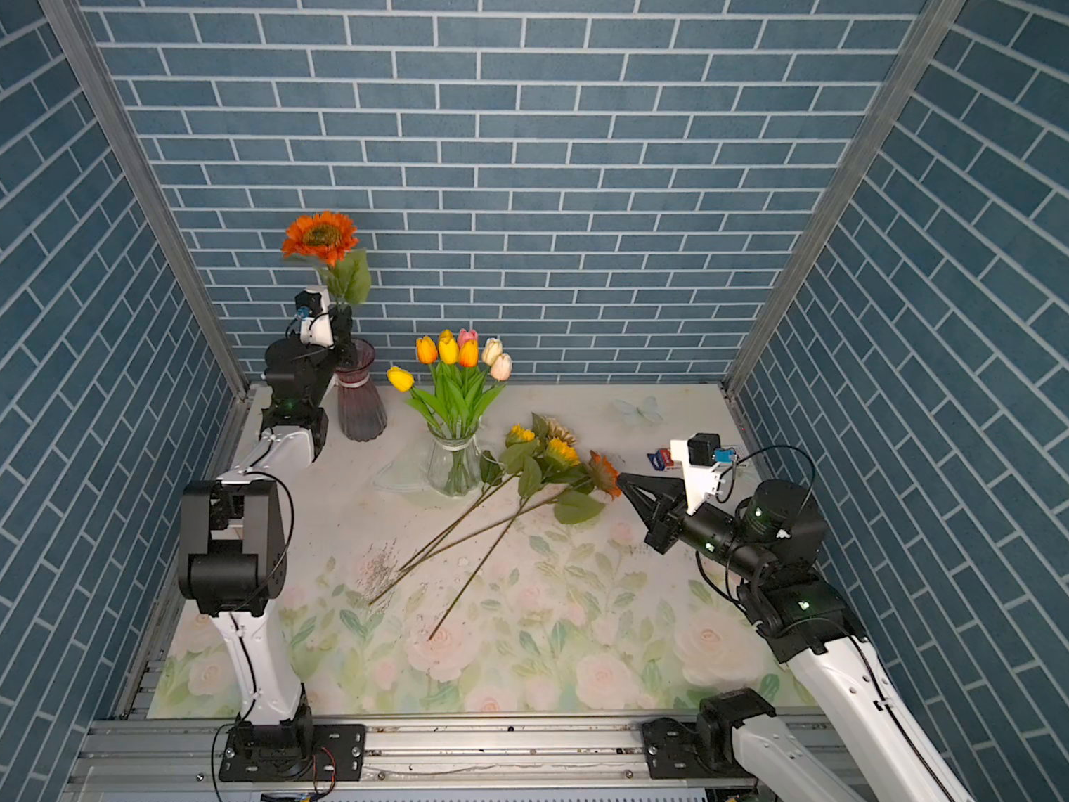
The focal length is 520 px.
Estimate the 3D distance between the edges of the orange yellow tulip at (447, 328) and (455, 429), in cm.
18.2
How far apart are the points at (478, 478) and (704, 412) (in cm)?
58.0
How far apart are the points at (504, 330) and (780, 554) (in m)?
0.75
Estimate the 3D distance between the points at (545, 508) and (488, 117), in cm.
68.9
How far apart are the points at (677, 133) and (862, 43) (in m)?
0.26
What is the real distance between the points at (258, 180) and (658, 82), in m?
0.67
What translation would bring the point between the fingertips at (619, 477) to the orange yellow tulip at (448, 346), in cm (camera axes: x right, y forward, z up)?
-23.5, 17.1, 20.3
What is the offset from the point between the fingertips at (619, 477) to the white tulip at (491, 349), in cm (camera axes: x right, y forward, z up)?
-16.3, 17.7, 19.8
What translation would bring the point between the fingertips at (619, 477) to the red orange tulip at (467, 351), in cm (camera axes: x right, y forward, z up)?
-20.4, 15.2, 19.2
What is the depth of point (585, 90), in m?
0.80
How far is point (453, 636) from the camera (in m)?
0.86
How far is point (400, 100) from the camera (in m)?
0.80
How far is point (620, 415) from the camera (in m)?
1.19
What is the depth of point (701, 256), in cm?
101.6
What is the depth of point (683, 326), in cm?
114.9
